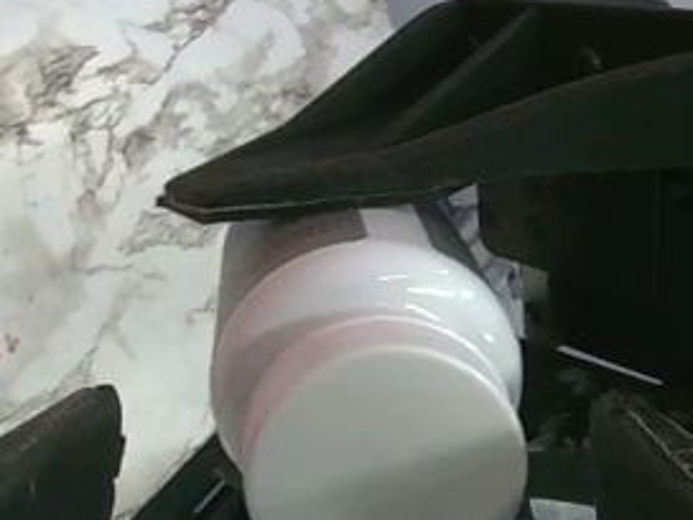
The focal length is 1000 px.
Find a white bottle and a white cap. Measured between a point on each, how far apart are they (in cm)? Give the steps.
White bottle: pixel (368, 363), depth: about 13.2 cm
White cap: pixel (383, 470), depth: about 13.8 cm
Offset in the image plane: about 1.5 cm
Depth offset = 13.8 - 13.2 = 0.6 cm
Total distance = sqrt(offset in the image plane^2 + depth offset^2) = sqrt(1.5^2 + 0.6^2) = 1.6 cm
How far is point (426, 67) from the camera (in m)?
0.206
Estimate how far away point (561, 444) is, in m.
0.190
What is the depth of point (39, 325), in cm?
45.2
